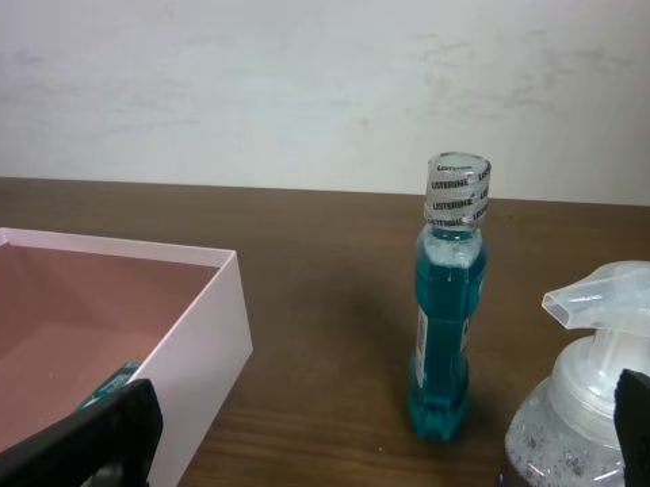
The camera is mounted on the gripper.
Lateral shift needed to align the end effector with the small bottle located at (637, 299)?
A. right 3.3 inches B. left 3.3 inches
A.
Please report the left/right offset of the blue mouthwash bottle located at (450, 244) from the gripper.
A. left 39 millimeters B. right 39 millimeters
B.
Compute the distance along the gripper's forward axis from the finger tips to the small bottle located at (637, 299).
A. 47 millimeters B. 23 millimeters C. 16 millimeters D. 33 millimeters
A.
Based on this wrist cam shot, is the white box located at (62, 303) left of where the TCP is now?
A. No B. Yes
B.
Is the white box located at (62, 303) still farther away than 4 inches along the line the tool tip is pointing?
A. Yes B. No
A.
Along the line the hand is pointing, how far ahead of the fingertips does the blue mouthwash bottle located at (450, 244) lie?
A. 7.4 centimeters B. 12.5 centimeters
B.
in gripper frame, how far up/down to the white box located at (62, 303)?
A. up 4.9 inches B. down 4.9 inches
B.
